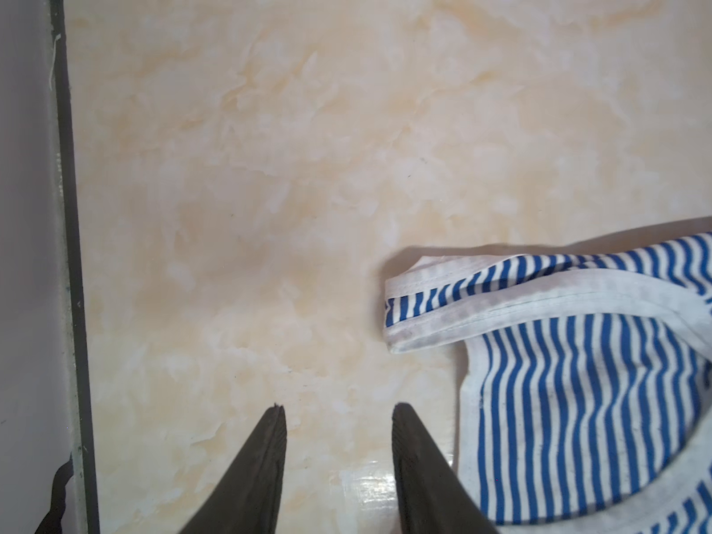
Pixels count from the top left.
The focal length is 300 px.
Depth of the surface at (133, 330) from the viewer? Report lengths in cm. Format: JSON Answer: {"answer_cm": 20.1}
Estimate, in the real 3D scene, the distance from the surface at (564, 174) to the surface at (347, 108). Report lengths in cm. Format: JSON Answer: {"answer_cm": 14.8}
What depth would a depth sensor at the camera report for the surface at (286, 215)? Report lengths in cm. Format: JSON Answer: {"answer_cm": 20.4}
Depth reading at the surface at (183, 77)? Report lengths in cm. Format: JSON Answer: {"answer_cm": 21.1}
